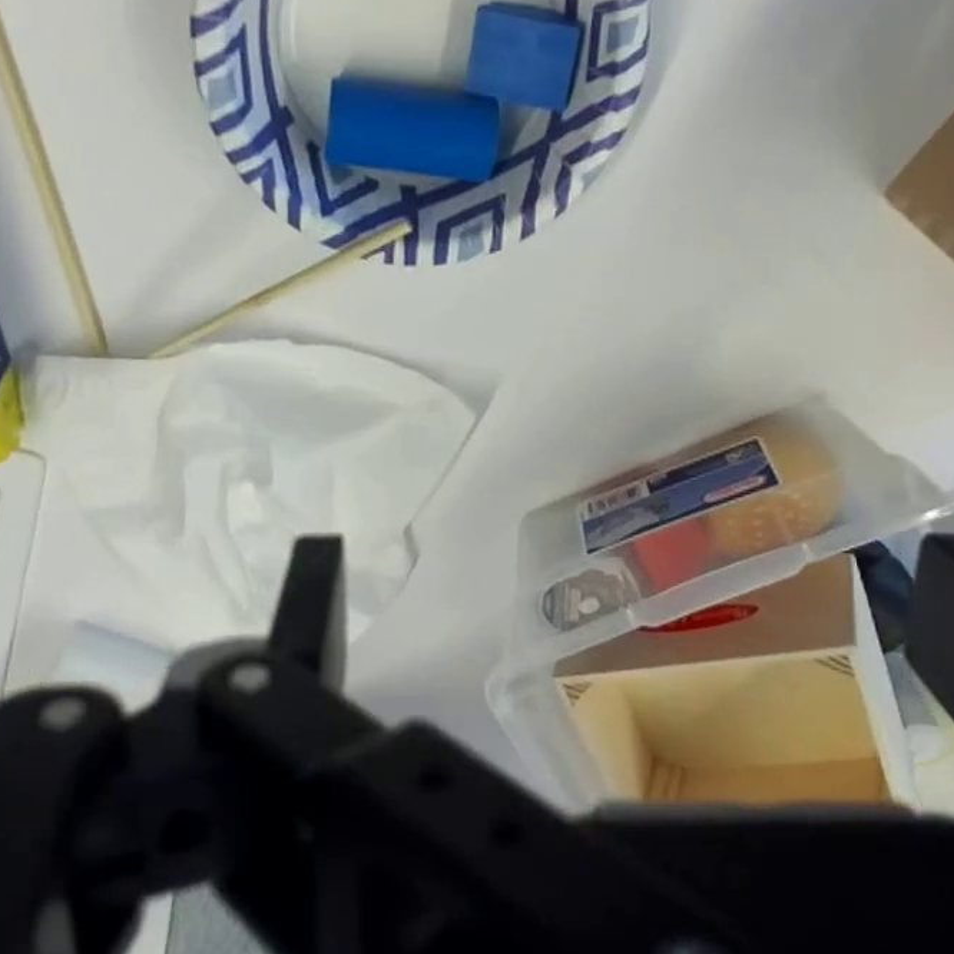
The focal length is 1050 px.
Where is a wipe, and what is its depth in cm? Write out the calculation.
Position in the image: (224, 449)
Opposite edges: (78, 504), (439, 480)
Apparent span = sqrt((439 - 78)^2 + (504 - 480)^2) = 362 px
True span: about 16.7 cm
Depth = focal length * true span / apparent span = 1050 * 16.7 / 362 = 48.4 cm
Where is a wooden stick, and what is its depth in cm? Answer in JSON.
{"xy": [370, 245], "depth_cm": 39.1}
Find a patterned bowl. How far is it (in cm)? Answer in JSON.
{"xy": [471, 219], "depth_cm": 39.4}
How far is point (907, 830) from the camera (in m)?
0.094
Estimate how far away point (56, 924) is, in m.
0.084
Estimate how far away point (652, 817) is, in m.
0.096
